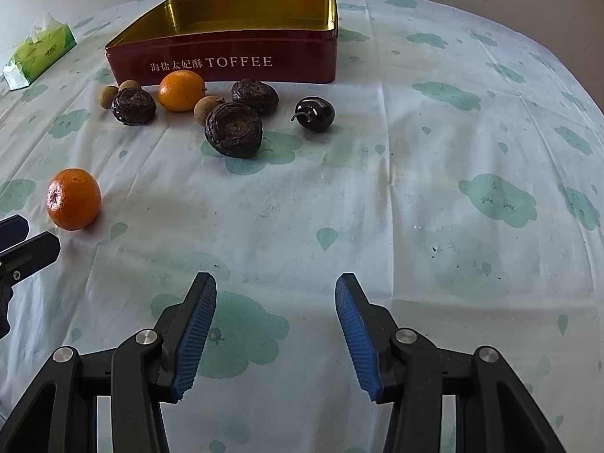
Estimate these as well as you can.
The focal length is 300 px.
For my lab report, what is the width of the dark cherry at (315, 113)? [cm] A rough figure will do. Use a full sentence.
The true width of the dark cherry at (315, 113) is 3 cm.
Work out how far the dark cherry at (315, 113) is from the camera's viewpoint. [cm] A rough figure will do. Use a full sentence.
The depth of the dark cherry at (315, 113) is 19 cm.
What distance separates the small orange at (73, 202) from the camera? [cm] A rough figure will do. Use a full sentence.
In camera coordinates, the small orange at (73, 202) has a depth of 15 cm.
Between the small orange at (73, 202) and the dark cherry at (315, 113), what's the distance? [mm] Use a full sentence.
The distance separating the small orange at (73, 202) and the dark cherry at (315, 113) is roughly 168 mm.
